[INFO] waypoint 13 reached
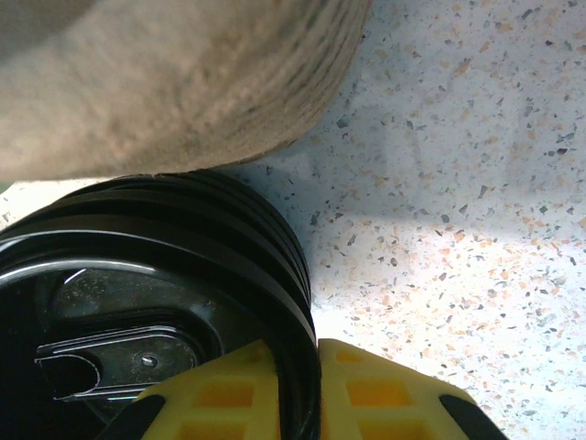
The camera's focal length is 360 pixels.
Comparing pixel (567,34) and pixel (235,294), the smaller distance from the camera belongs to pixel (235,294).
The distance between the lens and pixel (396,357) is 14.5 centimetres.
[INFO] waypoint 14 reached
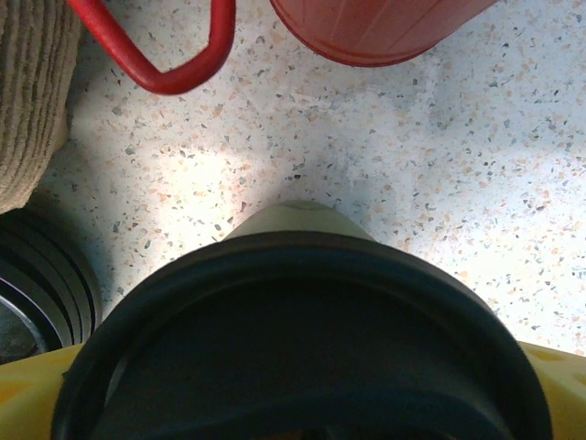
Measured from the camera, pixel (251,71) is 14.9 centimetres away.
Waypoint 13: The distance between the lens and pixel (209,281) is 6.7 centimetres.
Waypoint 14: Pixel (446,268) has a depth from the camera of 17.0 centimetres.
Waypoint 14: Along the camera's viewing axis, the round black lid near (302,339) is 4.9 centimetres out.
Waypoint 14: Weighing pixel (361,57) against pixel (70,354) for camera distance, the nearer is pixel (70,354).
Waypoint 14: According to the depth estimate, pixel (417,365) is 4.8 centimetres from the camera.
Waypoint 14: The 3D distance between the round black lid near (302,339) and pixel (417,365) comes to 1.6 centimetres.
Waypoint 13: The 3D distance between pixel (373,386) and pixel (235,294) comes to 3.2 centimetres.
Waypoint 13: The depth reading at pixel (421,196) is 13.0 centimetres.
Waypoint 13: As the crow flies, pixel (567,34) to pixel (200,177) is 12.6 centimetres.
